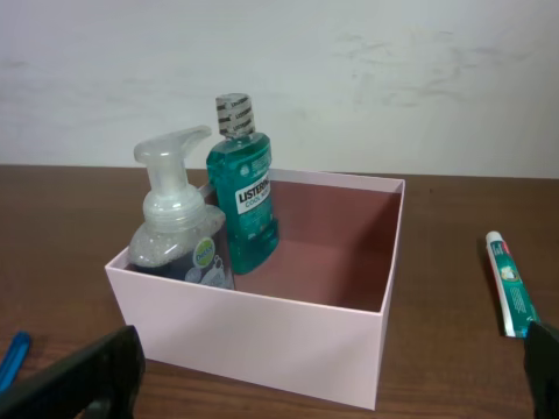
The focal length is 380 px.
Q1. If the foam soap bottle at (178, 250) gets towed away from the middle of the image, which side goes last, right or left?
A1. Right.

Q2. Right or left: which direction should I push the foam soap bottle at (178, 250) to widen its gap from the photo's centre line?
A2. Left.

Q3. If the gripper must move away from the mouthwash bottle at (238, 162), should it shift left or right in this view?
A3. Right.

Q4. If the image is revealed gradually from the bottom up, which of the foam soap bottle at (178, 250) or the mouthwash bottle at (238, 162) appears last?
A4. The mouthwash bottle.

